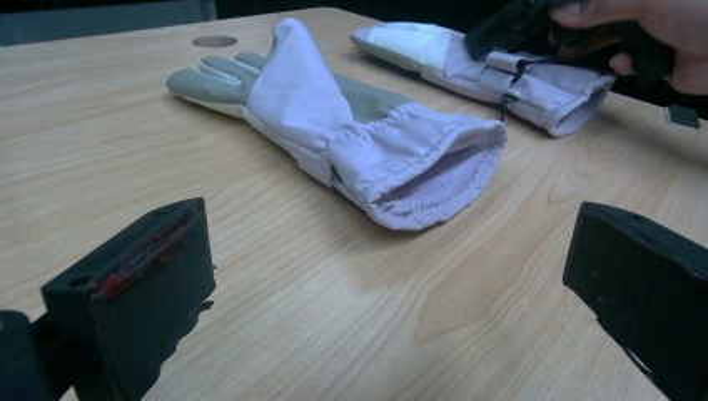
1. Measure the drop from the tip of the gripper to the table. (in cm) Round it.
5
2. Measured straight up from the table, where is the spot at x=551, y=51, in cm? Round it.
5
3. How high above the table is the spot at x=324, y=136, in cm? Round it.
3
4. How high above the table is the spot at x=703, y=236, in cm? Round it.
0
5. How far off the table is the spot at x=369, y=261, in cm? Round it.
0
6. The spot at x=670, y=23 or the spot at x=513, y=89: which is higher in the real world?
spot at x=670, y=23
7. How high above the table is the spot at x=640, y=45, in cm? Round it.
7
